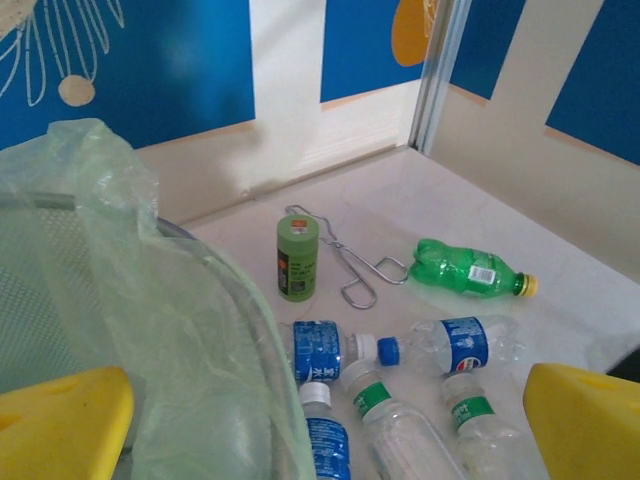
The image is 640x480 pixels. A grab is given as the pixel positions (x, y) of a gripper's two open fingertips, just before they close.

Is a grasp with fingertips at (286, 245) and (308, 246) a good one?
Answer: No

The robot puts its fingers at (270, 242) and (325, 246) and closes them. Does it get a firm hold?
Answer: Yes

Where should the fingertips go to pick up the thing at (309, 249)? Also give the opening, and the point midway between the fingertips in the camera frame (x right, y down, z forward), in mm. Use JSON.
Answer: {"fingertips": [[268, 245], [326, 247]], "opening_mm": 69, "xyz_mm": [-28, 8, 475]}

